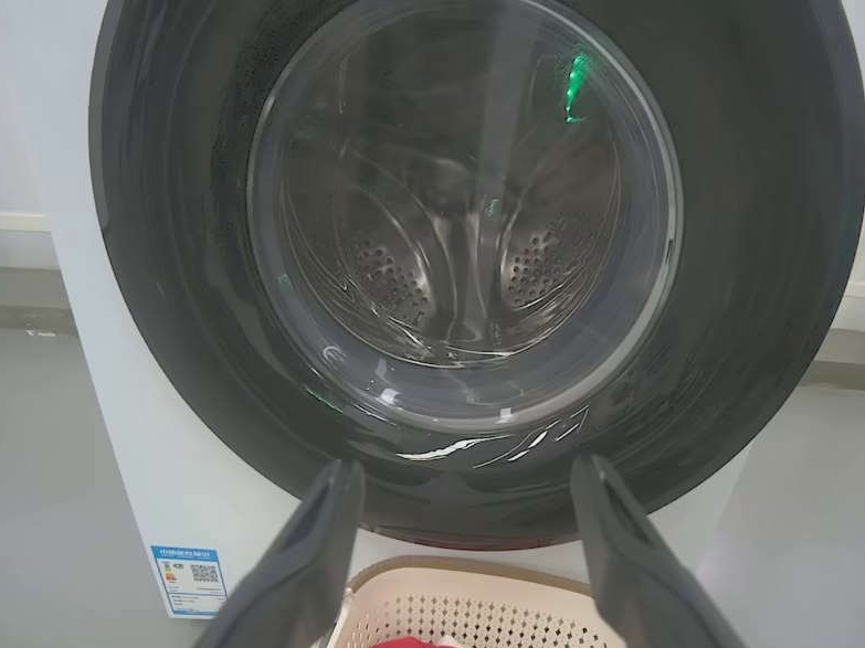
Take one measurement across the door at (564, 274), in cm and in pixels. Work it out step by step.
True size ≈ 47.6 cm
Opposite edges: (114, 274), (848, 274)
Size in pixels = 848 - 114 = 734 px
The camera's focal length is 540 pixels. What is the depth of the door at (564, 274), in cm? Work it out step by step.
Depth = focal length × true size / size in pixels = 540 × 47.6 / 734 = 35.0 cm
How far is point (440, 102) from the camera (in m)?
0.372
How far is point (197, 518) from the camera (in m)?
0.524
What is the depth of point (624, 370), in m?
0.429
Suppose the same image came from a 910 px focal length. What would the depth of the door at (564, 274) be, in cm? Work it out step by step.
Depth = focal length × true size / size in pixels = 910 × 47.6 / 734 = 59.0 cm
